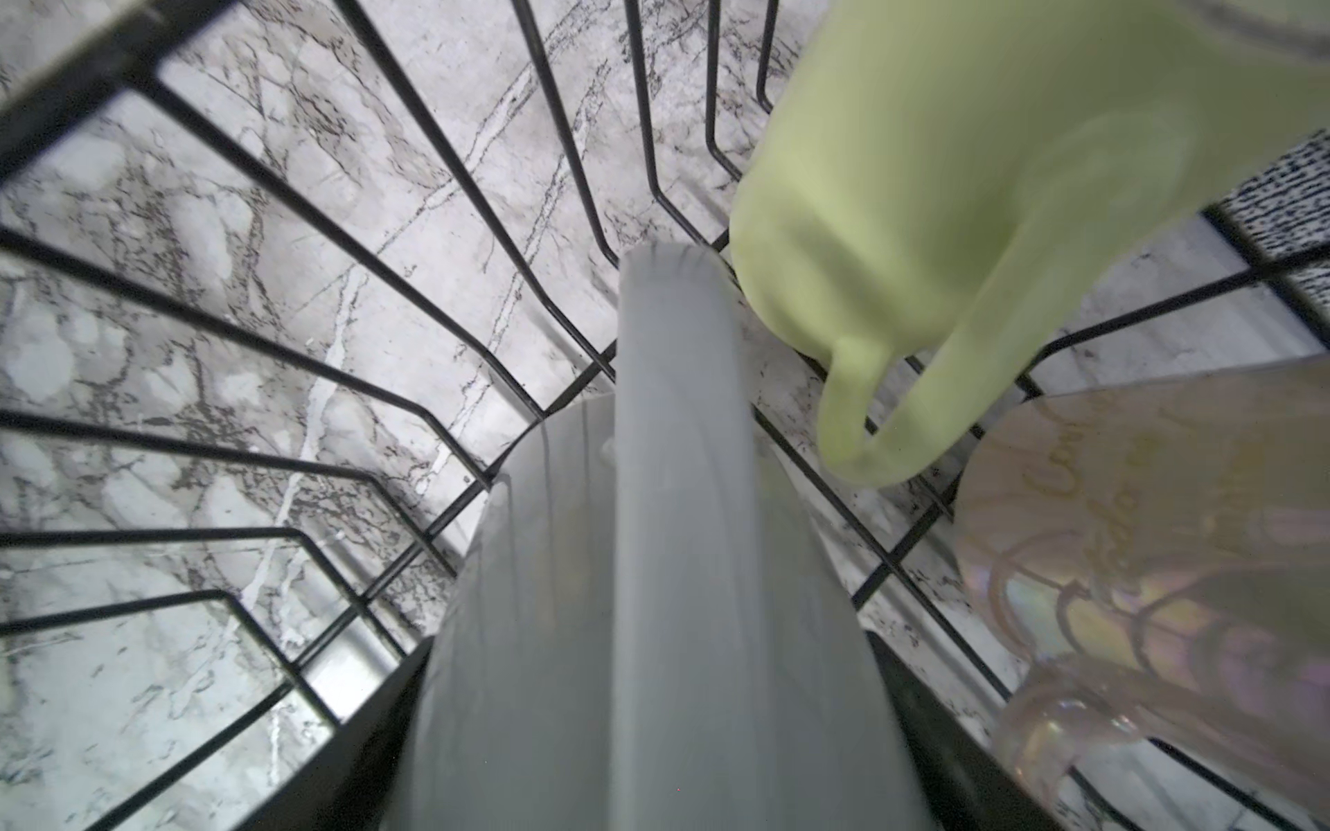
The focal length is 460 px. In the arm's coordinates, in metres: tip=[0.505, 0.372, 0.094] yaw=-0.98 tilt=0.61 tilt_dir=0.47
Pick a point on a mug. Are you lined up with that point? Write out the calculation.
Mug: at (1143, 503)
Where the gripper would land, going straight down: (633, 583)
Offset right in the picture ≈ 0.109 m
Offset up in the picture ≈ 0.031 m
Picture right, in the arm's axes = (cos(yaw), sin(yaw)) = (cos(-0.98), sin(-0.98)) = (0.557, -0.830)
Picture up, in the arm's axes = (-sin(yaw), cos(yaw)) = (0.830, 0.557)
Move = offset right × picture right + offset up × picture up = 0.109 × (0.557, -0.830) + 0.031 × (0.830, 0.557) = (0.086, -0.073) m
Target = tip + move = (0.505, 0.372) + (0.086, -0.073) = (0.591, 0.299) m
Length of the move = √(0.086² + (-0.073)²) = 0.113 m
Lined up (within 0.02 m)? 0.113 ≥ 0.02, so no
